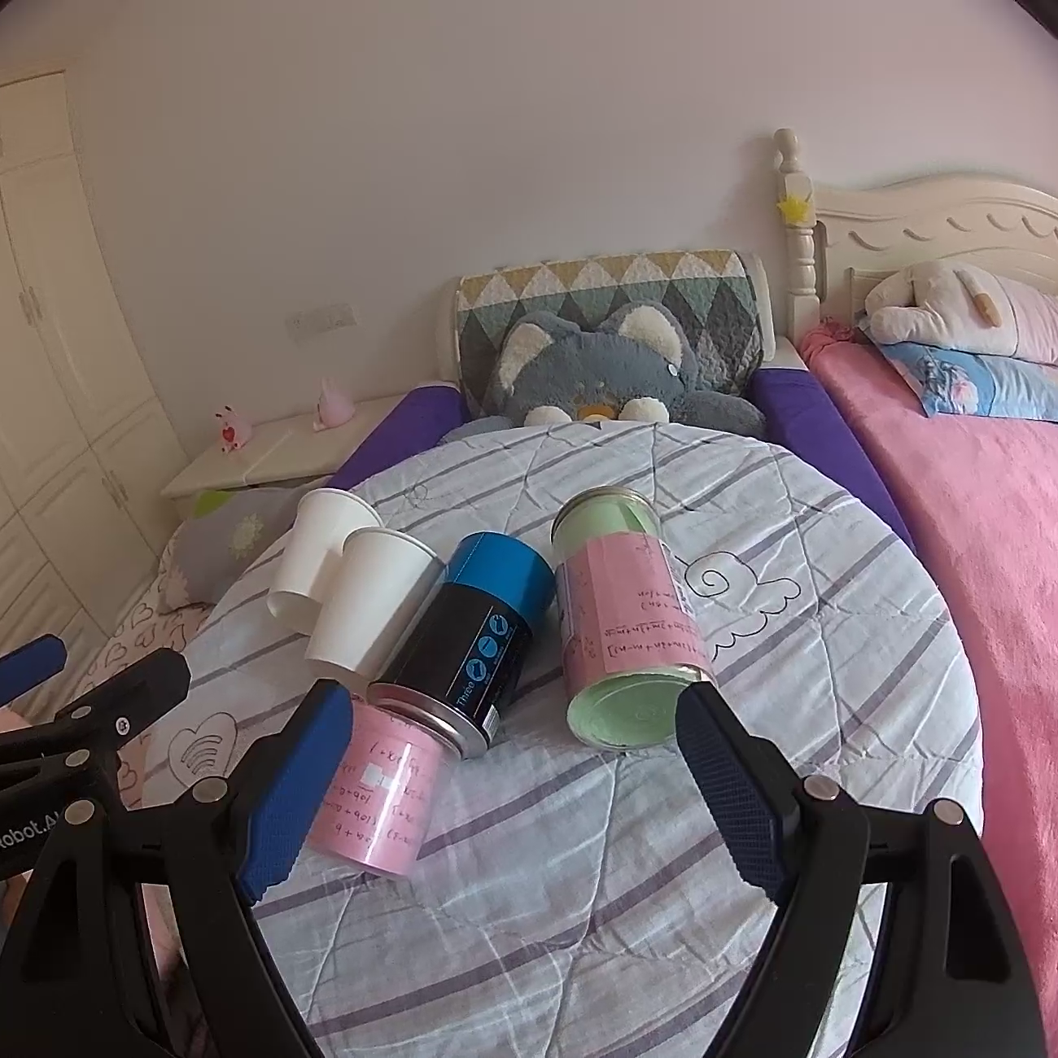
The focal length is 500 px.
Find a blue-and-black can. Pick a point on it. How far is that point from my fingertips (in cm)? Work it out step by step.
Where the fingertips would meet: pixel (515, 696), depth ≈ 12.9 cm
Blue-and-black can: pixel (455, 670), depth ≈ 21.6 cm
Forward = object depth − fingertip depth = 21.6 − 12.9 = 8.7 cm
Right of the fingertips ≈ -2.5 cm
Down from the fingertips ≈ 1.3 cm
Total distance = √(forward² + right² + down²) = √(8.7² + (-2.5)² + 1.3²) = 9.1 cm
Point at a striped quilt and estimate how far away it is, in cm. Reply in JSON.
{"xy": [572, 912], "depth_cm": 16.6}
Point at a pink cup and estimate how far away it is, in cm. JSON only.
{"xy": [373, 817], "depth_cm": 17.3}
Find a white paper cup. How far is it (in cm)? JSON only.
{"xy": [328, 516], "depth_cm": 33.0}
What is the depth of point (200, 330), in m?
1.387
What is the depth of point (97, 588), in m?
1.384
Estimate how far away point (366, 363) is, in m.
1.358
